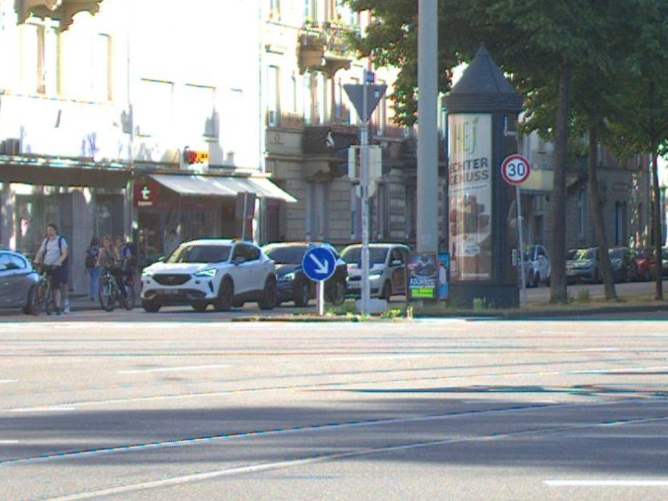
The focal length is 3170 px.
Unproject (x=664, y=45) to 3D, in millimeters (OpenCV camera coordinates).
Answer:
(7147, -4392, 68301)

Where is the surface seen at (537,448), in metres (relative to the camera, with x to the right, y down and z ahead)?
(1.22, 1.18, 18.98)

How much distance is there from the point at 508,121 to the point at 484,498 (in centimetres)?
4922

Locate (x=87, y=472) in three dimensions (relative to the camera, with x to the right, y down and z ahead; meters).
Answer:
(-1.35, 1.21, 17.41)

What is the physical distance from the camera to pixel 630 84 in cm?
7443

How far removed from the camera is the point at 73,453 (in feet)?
62.3

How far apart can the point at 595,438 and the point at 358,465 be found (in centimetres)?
261

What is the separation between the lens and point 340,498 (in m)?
16.0

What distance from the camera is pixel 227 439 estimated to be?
1996 centimetres

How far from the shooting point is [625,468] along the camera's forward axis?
17.9m

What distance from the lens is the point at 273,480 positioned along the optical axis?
55.5ft

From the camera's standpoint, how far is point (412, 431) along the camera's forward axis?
20.6m

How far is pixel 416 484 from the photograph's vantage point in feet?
55.4

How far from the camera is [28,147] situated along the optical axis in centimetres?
7918
